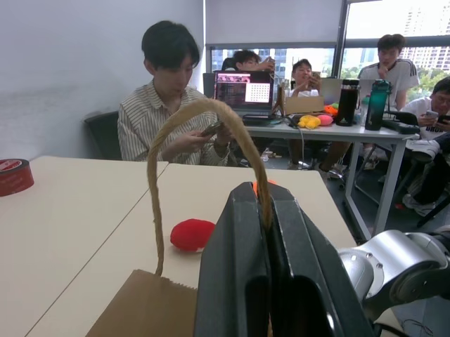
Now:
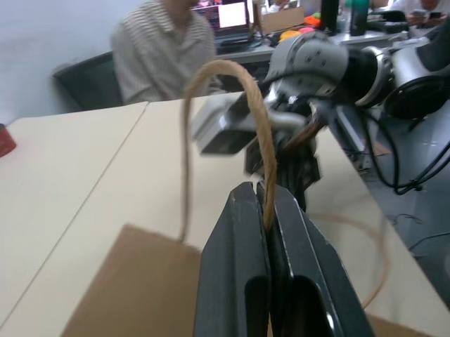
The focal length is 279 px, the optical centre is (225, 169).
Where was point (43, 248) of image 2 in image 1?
[32, 305]
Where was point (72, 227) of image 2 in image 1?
[68, 286]
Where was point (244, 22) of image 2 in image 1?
[267, 101]
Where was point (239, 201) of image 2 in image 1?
on the gripper
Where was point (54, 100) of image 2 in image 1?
[81, 144]
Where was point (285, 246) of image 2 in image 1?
on the gripper
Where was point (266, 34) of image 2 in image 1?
[286, 114]
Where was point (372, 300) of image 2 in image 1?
out of view
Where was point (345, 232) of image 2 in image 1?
out of view
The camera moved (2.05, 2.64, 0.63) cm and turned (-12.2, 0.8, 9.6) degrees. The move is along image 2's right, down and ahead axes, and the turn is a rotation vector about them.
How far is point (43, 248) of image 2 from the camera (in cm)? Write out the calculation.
In image 1: (32, 305)
Lens distortion: small
With the camera's turn undone = (32, 305) rotated by (12.2, -0.8, -9.6) degrees = (62, 266)
Parallax in x = 62 - 43 = 19 px
Pixels from centre = 62 - 225 = -163 px
Depth = (focal length * move right - pixels from centre * move ahead) / parallax = (279 * 2.05 - (-163) * 0.63) / 19 = (571.95 - (-102.69)) / 19 = 674.64 / 19 = 35.5 cm
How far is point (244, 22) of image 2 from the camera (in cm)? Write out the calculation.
In image 1: (267, 101)
Lens distortion: small
With the camera's turn undone = (267, 101) rotated by (12.2, -0.8, -9.6) degrees = (248, 28)
Parallax in y = 28 - 22 = 6 px, too small to triangulate
Depth by eye ~ 125.1 cm
